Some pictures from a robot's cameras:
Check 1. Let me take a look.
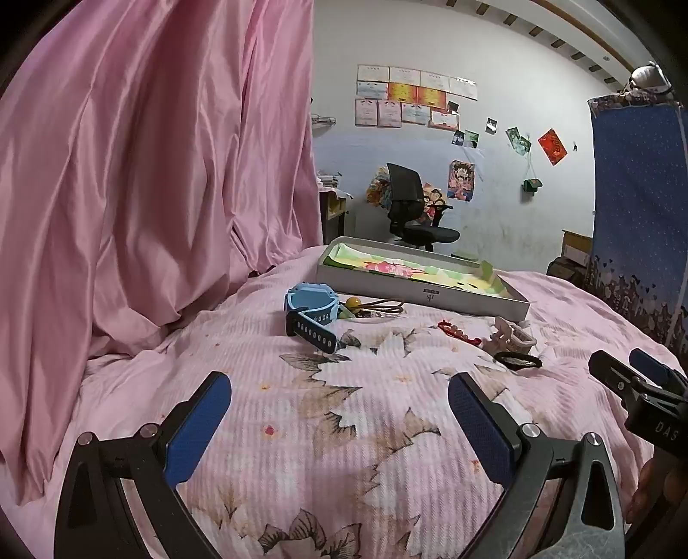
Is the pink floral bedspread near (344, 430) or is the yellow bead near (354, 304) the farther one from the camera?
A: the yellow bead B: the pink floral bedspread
A
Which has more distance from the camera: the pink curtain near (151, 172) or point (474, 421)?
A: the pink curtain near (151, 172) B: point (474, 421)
A
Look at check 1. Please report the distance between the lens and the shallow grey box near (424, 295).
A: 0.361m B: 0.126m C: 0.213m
A
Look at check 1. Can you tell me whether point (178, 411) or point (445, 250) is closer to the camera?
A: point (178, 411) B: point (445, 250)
A
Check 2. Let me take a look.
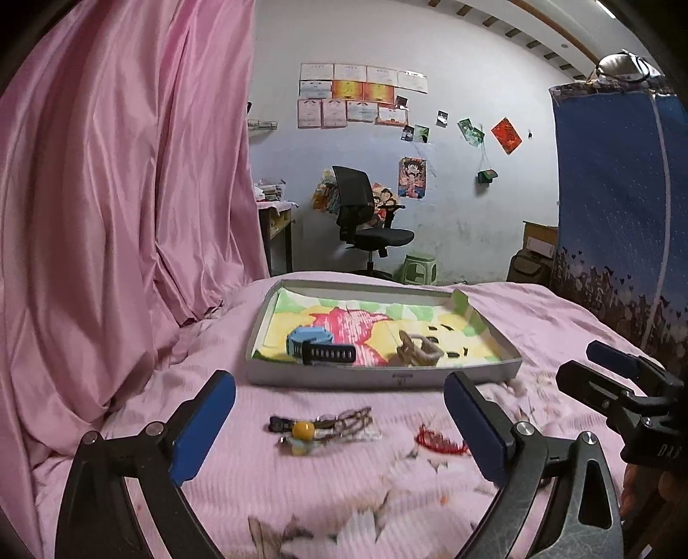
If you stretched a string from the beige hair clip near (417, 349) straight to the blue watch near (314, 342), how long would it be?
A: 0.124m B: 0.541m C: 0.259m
A
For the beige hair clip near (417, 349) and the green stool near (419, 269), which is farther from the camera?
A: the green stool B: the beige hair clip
A
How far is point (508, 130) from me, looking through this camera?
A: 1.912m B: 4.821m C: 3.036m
A
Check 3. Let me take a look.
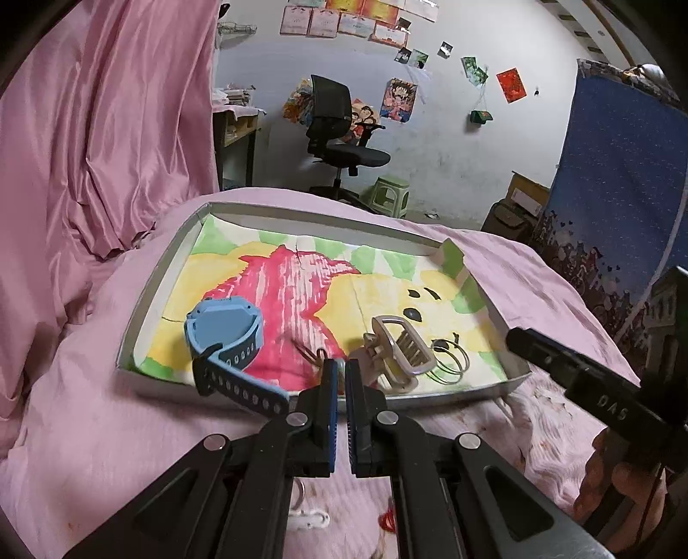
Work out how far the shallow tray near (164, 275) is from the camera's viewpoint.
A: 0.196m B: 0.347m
A
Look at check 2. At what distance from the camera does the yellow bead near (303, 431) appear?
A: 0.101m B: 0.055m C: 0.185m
C
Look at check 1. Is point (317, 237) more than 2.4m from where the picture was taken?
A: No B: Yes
A
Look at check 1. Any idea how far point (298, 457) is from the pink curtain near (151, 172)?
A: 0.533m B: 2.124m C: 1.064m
A
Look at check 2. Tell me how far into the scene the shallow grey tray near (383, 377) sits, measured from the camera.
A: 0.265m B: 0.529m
A
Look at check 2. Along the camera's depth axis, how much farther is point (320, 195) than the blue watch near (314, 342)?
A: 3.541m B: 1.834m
B
